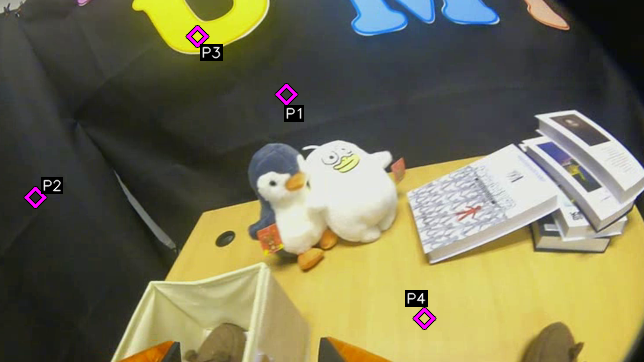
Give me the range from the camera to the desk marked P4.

Approximately 33.7 cm.

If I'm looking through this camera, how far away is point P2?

Roughly 51.3 cm.

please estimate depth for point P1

Point P1 sits about 61.1 cm away.

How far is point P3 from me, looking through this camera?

Looks like 53.3 cm.

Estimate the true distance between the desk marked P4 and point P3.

Approximately 74.7 cm.

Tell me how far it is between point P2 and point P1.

They're about 77.5 cm apart.

